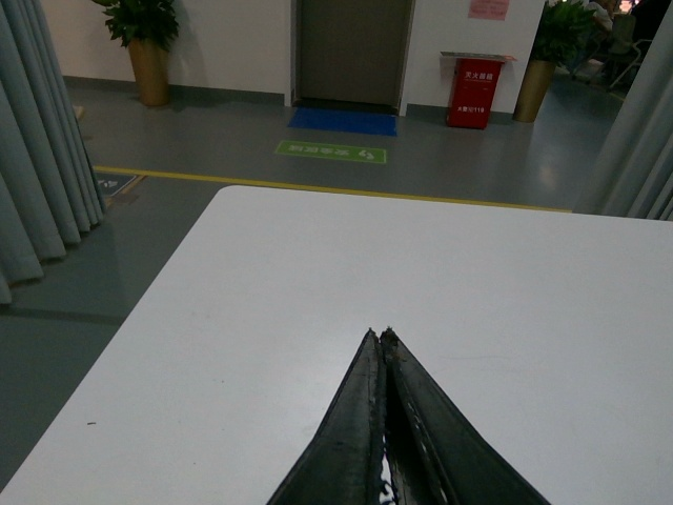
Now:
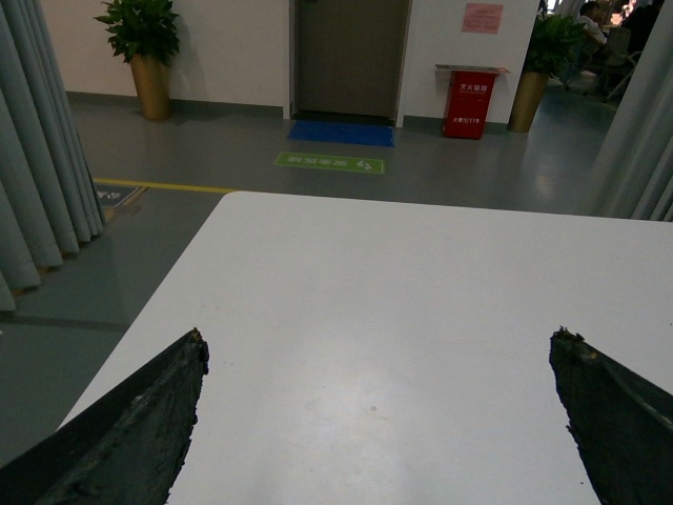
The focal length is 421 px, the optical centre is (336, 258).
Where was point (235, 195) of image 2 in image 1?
[231, 190]
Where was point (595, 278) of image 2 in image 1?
[612, 284]
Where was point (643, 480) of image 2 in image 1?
on the gripper
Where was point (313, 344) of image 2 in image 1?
[312, 358]
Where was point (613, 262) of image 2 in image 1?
[630, 266]
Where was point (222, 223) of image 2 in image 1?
[216, 220]
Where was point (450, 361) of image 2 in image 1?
[459, 379]
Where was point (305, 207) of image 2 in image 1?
[305, 204]
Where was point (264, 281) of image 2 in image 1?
[260, 285]
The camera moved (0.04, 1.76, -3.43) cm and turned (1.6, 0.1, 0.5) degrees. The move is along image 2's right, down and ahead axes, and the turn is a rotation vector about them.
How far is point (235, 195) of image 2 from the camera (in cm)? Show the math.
Same point in image 1: (231, 190)
Lens distortion: small
Without the rotation = (231, 190) rotated by (-1.6, -0.1, -0.5) degrees = (230, 203)
Shift in y = 203 - 195 = 8 px, too small to triangulate
Estimated depth ≈ 73.7 cm
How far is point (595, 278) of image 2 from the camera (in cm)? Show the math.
Same point in image 1: (612, 284)
Lens distortion: small
Without the rotation = (612, 284) rotated by (-1.6, -0.1, -0.5) degrees = (612, 293)
Shift in x = 612 - 595 = 17 px
Pixels from centre = 612 - 336 = 276 px
Depth = (focal length · move right - pixels from centre · move ahead) / shift = (421 · 0.04 - 276 · (-3.43)) / 17 = (16.84 - (-946.68)) / 17 = 963.52 / 17 = 56.7 cm
